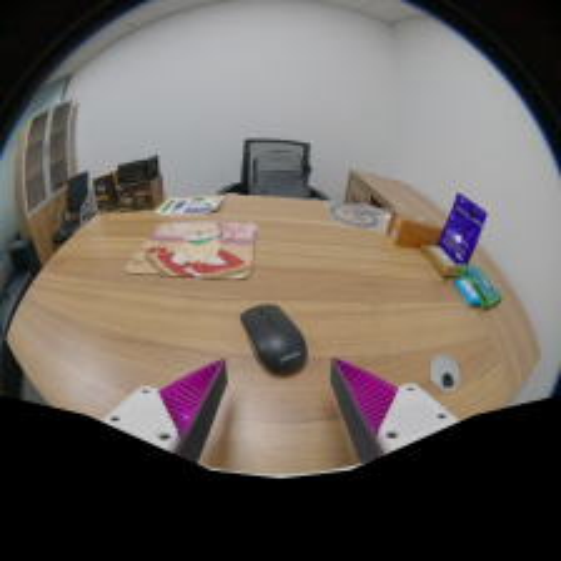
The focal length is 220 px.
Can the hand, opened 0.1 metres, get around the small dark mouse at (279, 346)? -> Yes.
